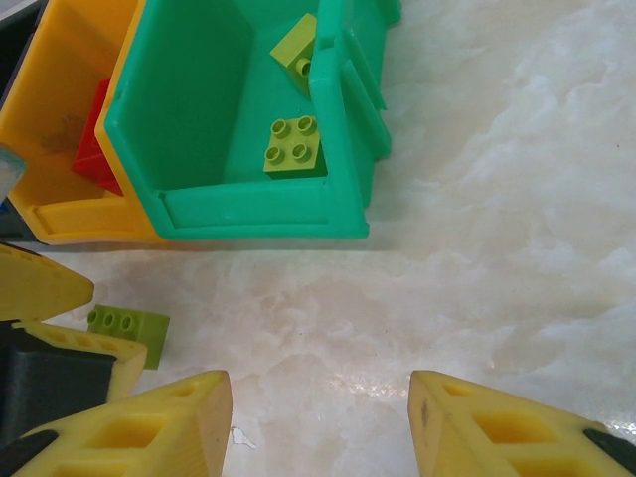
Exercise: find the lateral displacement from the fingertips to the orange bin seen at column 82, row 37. Approximately 17.4 centimetres left.
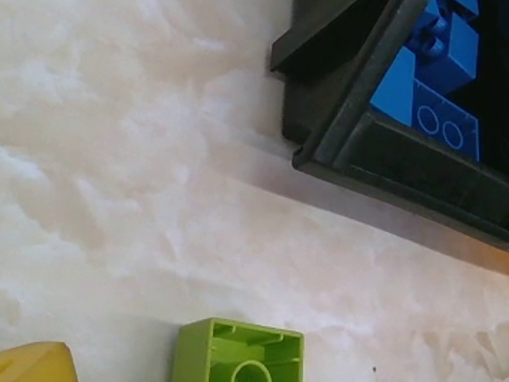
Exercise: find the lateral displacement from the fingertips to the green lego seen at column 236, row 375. Approximately 1.8 centimetres left.
